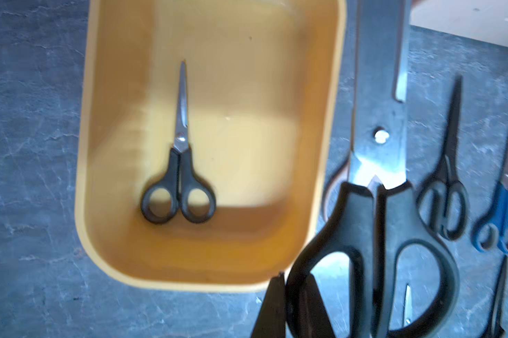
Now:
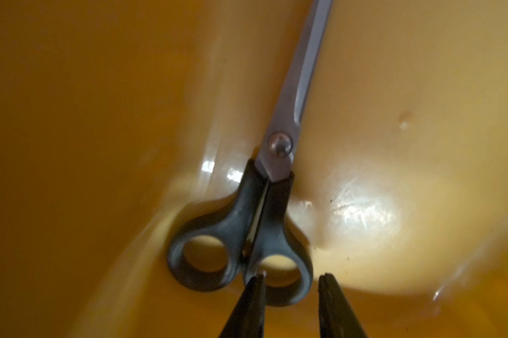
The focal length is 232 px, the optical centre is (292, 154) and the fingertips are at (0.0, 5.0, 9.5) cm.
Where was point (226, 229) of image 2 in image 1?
[166, 182]
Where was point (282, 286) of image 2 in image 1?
[202, 215]
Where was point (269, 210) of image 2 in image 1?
[185, 167]
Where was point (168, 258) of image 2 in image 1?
[141, 208]
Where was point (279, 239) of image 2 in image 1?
[194, 180]
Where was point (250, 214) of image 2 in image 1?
[176, 171]
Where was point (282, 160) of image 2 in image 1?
[183, 142]
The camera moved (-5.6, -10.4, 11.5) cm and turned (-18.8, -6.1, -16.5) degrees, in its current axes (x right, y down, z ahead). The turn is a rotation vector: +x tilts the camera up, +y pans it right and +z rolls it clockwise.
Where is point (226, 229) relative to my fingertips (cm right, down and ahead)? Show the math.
Match in image 1: (166, 182)
Lens distortion: small
Corrected for the turn = (166, 182) rotated by (18.8, 6.1, 16.5) degrees = (200, 73)
Disparity in y = 73 - 229 = -156 px
Pixels from centre = 73 - 154 = -81 px
Depth = (focal length × move down - pixels from centre × move ahead) / disparity = (232 × (-10.4) - (-81) × 11.5) / (-156) = (-2412.8 - (-931.5)) / (-156) = -1481.3 / (-156) = 9.5 cm
Right of the camera ≈ -2.7 cm
Down from the camera ≈ 2.9 cm
From the fingertips = (right, down, depth) - fingertips = (-2.7, 2.9, 9.5) - (0.0, 5.0, 9.5) = (-2.7, -2.1, 0.0) cm
Is that point where the fingertips would close? no
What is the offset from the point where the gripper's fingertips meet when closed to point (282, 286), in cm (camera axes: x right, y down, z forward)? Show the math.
Match in image 1: (202, 215)
Lens distortion: small
Corrected for the turn = (202, 215) rotated by (18.8, 6.1, 16.5) degrees = (228, 115)
Disparity in y = 115 - 286 = -171 px
Pixels from centre = 115 - 154 = -39 px
Depth = (focal length × move down - pixels from centre × move ahead) / disparity = (232 × (-10.4) - (-39) × 11.5) / (-171) = (-2412.8 - (-448.5)) / (-171) = -1964.3 / (-171) = 11.5 cm
Right of the camera ≈ -0.5 cm
Down from the camera ≈ 6.1 cm
From the fingertips = (right, down, depth) - fingertips = (-0.5, 6.1, 11.5) - (0.0, 5.0, 9.5) = (-0.5, 1.1, 2.0) cm
Is that point where the fingertips would close? no
